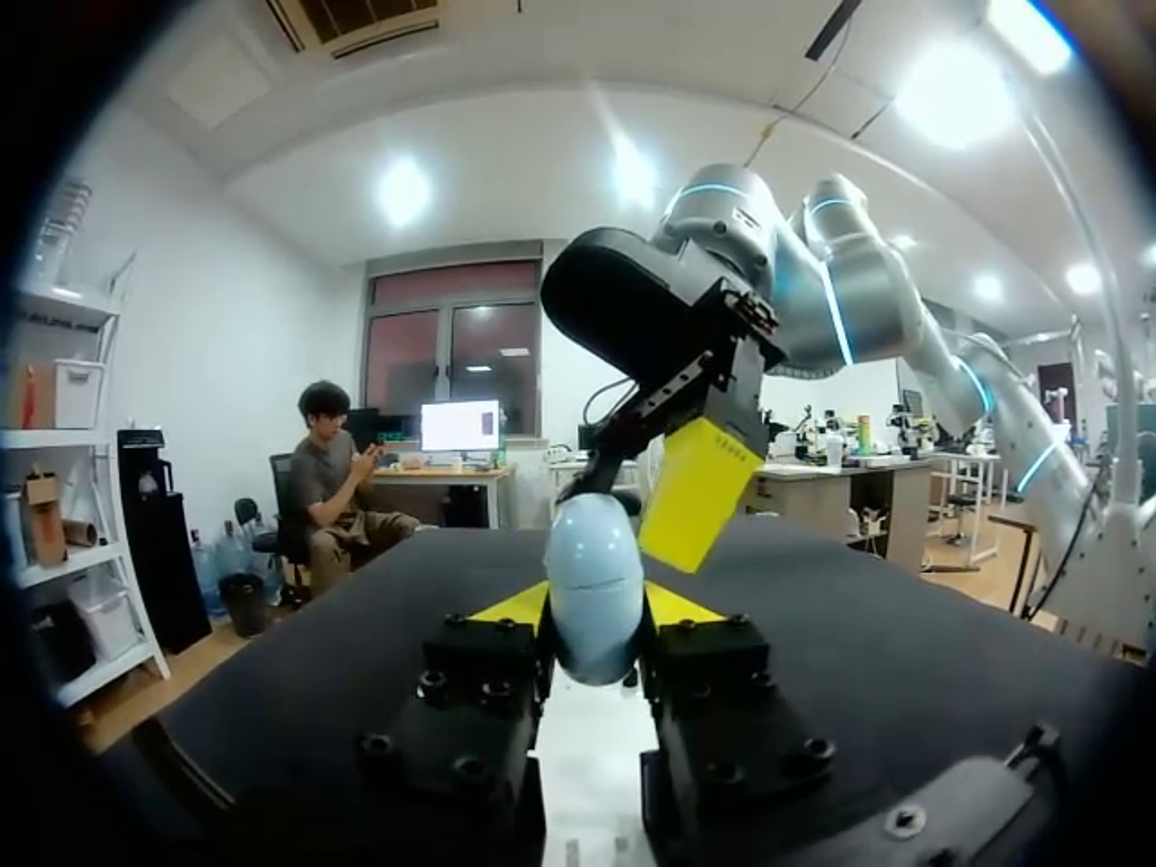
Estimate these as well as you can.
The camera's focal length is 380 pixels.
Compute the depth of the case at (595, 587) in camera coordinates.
Roughly 9.2 centimeters
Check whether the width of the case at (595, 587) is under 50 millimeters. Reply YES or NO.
YES
